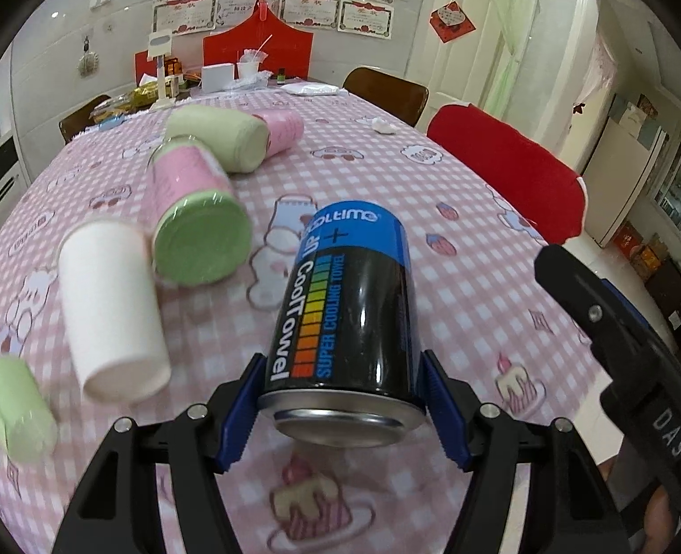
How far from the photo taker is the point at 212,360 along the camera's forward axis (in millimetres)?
141

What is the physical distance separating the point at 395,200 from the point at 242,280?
181 mm

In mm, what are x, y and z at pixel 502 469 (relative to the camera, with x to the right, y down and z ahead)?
(40, 47, 46)

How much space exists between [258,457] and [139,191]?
29.9cm

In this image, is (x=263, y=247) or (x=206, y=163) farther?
(x=263, y=247)

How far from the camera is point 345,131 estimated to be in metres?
0.416

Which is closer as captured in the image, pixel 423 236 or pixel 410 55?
pixel 423 236

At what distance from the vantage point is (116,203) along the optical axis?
226 millimetres

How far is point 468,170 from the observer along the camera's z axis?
0.391 m

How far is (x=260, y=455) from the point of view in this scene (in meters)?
0.111

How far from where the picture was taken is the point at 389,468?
0.114 metres

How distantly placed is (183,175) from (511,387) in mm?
261

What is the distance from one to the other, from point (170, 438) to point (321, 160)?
328 millimetres

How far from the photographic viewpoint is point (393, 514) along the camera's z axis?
97 millimetres

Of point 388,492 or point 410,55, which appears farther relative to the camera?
point 410,55

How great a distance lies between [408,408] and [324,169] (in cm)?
28.5

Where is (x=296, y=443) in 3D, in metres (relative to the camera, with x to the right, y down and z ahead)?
(-0.022, 0.083, 0.118)

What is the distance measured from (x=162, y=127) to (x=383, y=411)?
58.2 centimetres

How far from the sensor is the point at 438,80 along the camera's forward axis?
1.712 meters

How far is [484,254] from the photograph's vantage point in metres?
0.245

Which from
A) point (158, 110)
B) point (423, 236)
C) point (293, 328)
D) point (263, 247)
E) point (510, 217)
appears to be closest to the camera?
point (293, 328)

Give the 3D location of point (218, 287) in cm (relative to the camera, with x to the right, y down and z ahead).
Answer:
(-8.3, 0.7, 17.5)

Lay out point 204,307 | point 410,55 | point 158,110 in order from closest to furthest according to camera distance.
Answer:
point 204,307 < point 158,110 < point 410,55
